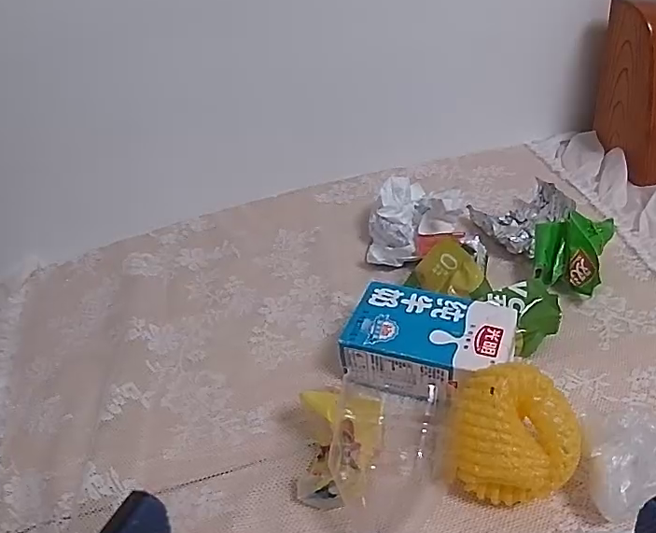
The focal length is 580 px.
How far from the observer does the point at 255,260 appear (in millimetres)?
502

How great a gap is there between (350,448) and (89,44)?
39.4cm

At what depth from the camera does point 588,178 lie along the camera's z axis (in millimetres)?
551

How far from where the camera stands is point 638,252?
457 millimetres

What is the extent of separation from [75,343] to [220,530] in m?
0.223

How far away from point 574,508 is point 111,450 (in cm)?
30.2

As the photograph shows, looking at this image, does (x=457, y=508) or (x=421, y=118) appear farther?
(x=421, y=118)

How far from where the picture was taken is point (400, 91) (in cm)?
55.1

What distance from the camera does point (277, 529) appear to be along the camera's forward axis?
307mm

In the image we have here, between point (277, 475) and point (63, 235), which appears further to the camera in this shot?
point (63, 235)

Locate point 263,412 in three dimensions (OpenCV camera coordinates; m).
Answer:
(-0.044, 0.096, 0.376)

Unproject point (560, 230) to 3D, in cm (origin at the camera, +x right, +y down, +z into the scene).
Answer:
(18.6, -3.3, 44.0)

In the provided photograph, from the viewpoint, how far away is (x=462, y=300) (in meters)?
0.379

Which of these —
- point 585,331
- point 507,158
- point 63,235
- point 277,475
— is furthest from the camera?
point 507,158

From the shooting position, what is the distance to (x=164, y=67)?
0.477 metres

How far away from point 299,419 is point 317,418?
4.1 cm

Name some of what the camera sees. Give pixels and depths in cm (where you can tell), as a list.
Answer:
- clear plastic bag (629, 462)
- clear plastic bottle (388, 477)
- yellow foam net (509, 436)
- blue milk carton (426, 338): 35.7 cm

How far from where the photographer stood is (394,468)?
1.081 ft
